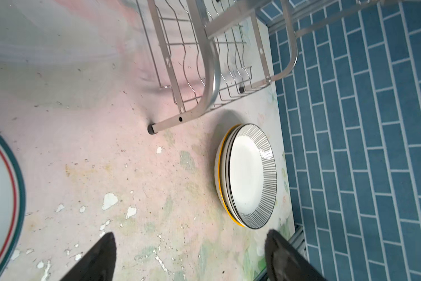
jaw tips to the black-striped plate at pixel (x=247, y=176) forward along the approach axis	28 centimetres.
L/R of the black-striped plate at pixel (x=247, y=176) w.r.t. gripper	Right.
